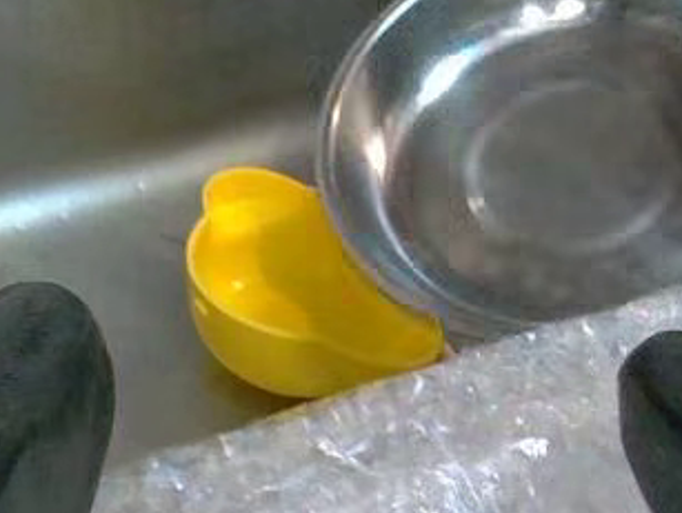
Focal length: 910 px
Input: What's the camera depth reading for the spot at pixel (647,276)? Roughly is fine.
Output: Roughly 293 millimeters.
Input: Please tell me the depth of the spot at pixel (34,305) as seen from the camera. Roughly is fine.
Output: Roughly 99 millimeters.
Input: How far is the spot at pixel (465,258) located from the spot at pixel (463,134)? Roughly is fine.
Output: Roughly 54 millimeters.
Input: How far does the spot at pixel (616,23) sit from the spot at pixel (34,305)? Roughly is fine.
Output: Roughly 286 millimeters.
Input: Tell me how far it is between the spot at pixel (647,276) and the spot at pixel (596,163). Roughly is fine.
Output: Roughly 49 millimeters.
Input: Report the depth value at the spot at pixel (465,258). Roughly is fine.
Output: Roughly 306 millimeters.
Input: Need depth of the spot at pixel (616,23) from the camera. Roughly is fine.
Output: Roughly 335 millimeters.
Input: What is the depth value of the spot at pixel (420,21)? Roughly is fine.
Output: Roughly 341 millimeters.
